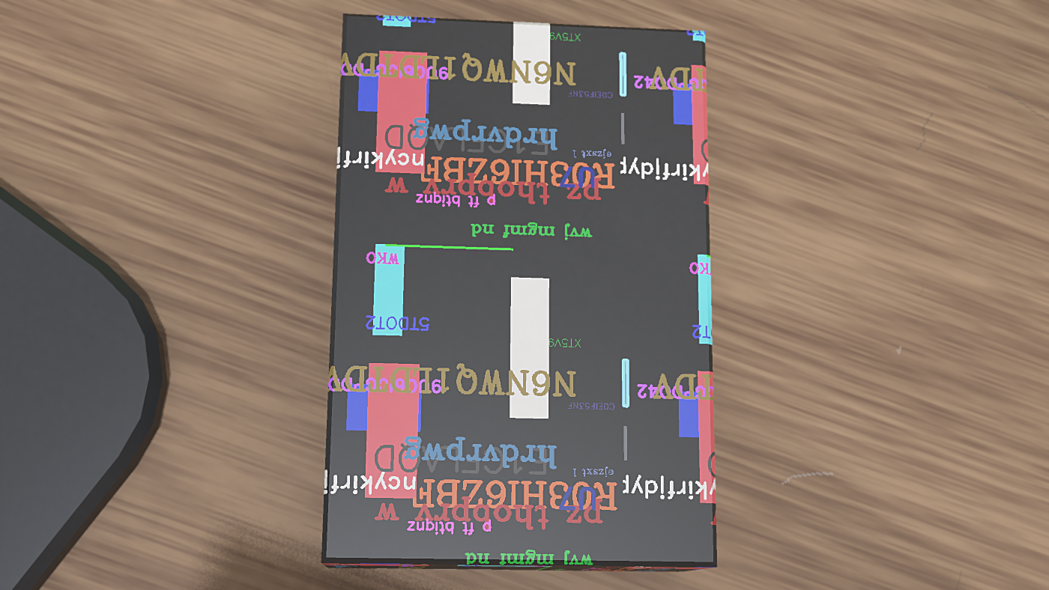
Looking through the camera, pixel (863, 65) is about 0.281 metres away.
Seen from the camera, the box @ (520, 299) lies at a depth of 0.233 metres.
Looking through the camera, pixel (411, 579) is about 0.250 metres away.
